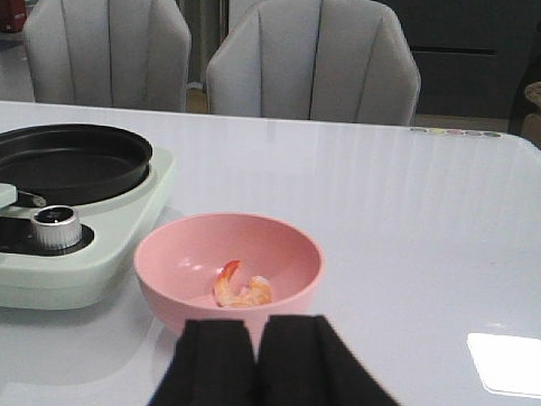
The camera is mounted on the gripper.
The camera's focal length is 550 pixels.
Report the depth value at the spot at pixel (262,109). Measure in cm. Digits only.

133.0

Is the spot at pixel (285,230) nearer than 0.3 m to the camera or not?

no

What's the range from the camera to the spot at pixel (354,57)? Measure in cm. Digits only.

128.6

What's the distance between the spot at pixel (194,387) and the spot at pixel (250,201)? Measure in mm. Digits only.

519

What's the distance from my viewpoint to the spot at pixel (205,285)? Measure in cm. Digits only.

42.4

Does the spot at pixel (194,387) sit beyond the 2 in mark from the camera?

yes

